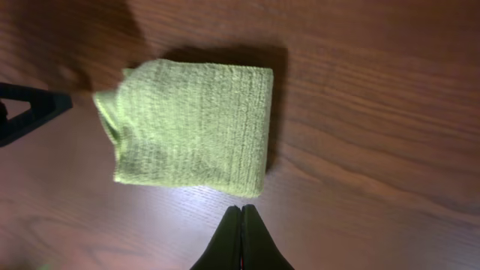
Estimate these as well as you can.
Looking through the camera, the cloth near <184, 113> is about 0.209 m away.
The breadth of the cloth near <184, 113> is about 0.160 m.
